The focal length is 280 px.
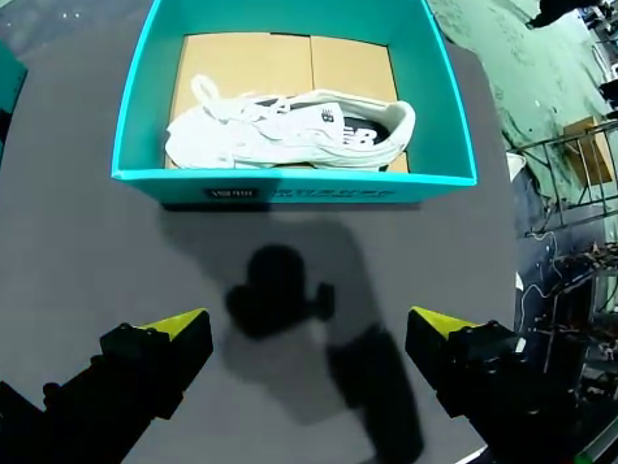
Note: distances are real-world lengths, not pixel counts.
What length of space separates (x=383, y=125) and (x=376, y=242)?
16.2 cm

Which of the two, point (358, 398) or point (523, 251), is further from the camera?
point (523, 251)

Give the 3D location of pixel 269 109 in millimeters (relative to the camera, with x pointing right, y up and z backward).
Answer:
(-42, 131, -275)

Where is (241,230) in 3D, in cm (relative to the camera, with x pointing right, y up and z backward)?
(-8.7, 0.1, -34.8)

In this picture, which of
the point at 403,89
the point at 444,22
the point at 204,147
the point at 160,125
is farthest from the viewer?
the point at 444,22

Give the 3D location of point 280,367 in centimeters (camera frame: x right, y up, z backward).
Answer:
(-3.9, -18.7, -34.7)

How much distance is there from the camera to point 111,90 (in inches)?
12.37

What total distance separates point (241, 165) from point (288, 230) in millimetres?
114

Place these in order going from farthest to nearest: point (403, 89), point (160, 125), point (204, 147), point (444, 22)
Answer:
point (444, 22) → point (403, 89) → point (160, 125) → point (204, 147)

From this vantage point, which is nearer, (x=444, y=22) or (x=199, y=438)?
(x=199, y=438)

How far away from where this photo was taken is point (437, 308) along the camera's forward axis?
0.40m

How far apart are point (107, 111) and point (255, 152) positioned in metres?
0.28

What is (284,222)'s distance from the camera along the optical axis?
35.9 centimetres

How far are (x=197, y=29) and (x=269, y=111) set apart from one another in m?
0.24

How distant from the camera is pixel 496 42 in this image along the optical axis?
1.53 metres

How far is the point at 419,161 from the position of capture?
36.7 cm

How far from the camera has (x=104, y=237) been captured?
0.31 meters

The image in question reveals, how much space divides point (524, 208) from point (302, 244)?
1836 millimetres

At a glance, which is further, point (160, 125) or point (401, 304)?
point (401, 304)

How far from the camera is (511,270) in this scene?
444 millimetres

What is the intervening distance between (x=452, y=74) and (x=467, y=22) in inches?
87.55

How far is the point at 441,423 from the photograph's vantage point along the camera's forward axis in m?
0.40

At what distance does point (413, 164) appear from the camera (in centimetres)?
38.5
